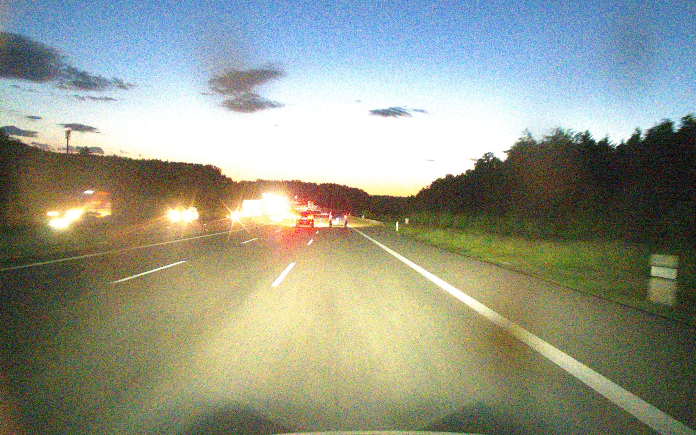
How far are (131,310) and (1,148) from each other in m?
73.4

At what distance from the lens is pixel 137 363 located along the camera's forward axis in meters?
6.09

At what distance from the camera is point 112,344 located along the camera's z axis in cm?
696

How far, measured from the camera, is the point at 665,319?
954 centimetres

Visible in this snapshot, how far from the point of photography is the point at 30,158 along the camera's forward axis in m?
69.8

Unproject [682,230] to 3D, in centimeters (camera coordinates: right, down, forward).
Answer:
(1050, 50, 1866)

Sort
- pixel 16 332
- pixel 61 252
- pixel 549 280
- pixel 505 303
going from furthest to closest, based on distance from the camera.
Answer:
pixel 61 252
pixel 549 280
pixel 505 303
pixel 16 332

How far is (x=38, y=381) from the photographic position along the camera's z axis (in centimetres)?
537

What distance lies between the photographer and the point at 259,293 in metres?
11.8

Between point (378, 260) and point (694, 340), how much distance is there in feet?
45.1

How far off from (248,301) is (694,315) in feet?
25.1

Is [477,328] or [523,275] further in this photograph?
[523,275]

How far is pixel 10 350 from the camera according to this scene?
6.45 metres

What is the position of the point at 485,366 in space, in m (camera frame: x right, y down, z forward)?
(1.40, 1.54, 6.20)

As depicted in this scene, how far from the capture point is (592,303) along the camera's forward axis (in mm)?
11160

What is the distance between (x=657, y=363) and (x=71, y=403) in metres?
5.92

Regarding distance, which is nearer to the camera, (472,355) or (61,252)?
(472,355)

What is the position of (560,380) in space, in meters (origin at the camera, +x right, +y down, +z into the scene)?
(2.04, 1.56, 5.75)

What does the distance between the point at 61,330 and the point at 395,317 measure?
4.68m

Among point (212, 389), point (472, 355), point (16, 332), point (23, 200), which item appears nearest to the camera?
point (212, 389)

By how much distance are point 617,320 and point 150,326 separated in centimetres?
707

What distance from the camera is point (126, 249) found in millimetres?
24110

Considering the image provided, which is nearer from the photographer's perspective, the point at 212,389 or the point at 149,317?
the point at 212,389
